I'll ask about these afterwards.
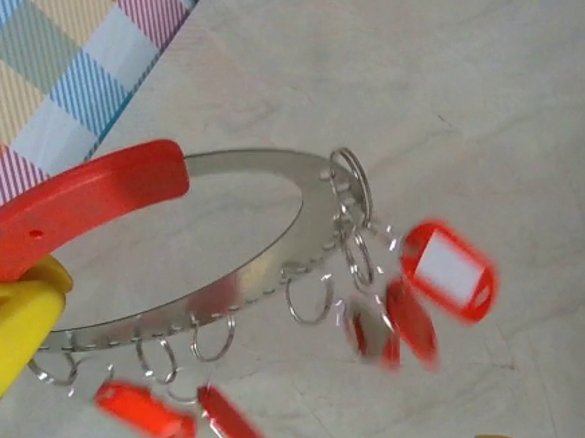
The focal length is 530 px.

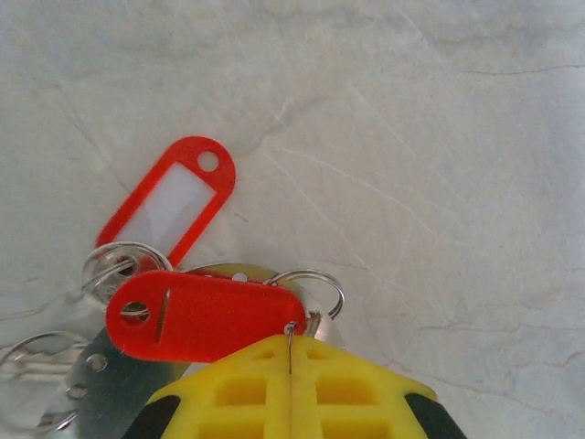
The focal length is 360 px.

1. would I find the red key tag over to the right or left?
left
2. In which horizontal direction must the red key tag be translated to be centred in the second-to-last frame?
left
